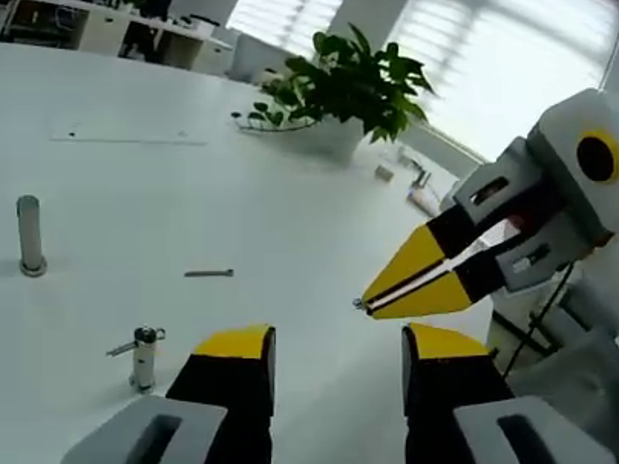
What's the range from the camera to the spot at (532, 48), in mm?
Roughly 1715 mm from the viewpoint.

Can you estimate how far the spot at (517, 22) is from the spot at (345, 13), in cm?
They're about 158.8 cm apart.

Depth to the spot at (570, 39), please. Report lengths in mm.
Maybe 1505 mm.

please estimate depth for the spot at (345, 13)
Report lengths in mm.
The spot at (345, 13) sits about 2535 mm away.

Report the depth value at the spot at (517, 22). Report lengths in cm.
Roughly 172.8 cm.

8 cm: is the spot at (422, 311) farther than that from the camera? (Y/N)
Y

